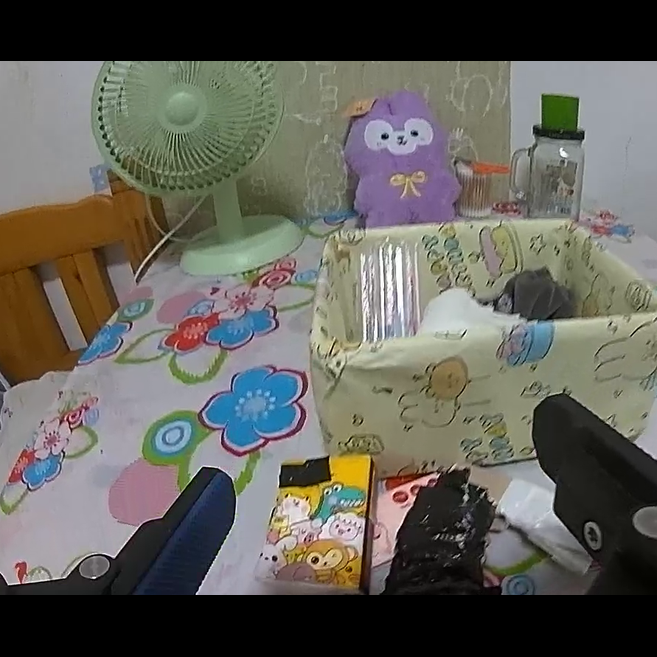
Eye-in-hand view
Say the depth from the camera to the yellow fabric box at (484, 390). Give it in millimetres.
roughly 209 mm

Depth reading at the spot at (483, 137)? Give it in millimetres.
roughly 626 mm

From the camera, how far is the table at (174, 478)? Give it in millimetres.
roughly 280 mm

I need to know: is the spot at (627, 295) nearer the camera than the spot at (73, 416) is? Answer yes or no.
yes

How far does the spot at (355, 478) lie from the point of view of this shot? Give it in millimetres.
roughly 217 mm

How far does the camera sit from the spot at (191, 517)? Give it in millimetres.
roughly 93 mm

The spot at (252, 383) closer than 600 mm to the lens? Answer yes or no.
yes

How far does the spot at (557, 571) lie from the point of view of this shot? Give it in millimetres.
roughly 181 mm

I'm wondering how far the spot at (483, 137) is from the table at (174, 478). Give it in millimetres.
roughly 622 mm

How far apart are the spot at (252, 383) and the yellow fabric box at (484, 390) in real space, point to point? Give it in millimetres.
roughly 200 mm

